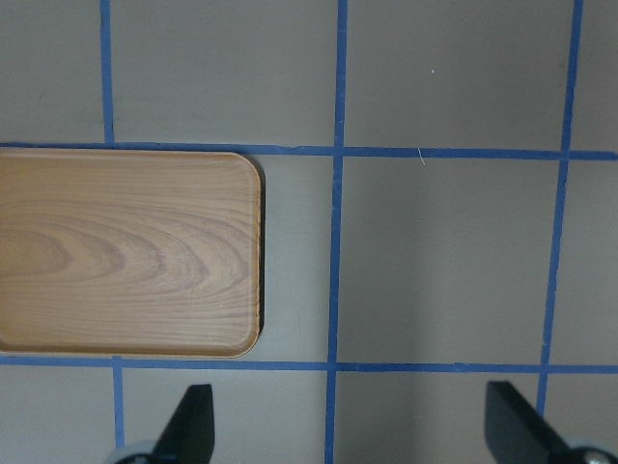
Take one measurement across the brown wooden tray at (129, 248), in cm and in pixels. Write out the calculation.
Actual size ~ 22.4 cm
Edge pixels: (128, 352), (131, 150)
Size in pixels = sqrt((131 - 128)**2 + (352 - 150)**2) = 202 px
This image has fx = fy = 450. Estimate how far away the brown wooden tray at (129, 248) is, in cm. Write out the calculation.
Depth = focal length * actual size / size in pixels = 450 * 22.4 / 202 = 49.9 cm
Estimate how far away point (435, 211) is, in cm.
48.6
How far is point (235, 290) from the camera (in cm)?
49.4
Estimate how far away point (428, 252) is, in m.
0.492
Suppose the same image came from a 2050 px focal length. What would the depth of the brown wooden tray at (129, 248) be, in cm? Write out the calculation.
Depth = focal length * actual size / size in pixels = 2050 * 22.4 / 202 = 227.3 cm
